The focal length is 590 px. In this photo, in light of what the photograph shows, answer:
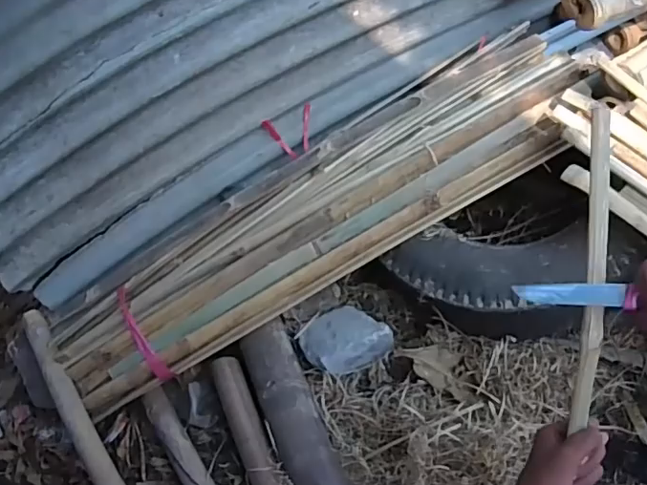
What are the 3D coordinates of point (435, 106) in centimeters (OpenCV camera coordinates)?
(17.6, -22.3, 92.6)

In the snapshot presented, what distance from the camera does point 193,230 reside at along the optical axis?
96.2cm

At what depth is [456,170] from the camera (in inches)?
33.93

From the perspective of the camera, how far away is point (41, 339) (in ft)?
2.962

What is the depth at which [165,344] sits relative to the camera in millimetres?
886

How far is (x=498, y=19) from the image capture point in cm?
109.1

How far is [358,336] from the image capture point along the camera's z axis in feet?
3.084

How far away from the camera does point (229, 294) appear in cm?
87.7

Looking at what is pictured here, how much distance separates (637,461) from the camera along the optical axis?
2.551 feet

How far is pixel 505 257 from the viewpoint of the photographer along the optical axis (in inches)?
32.51
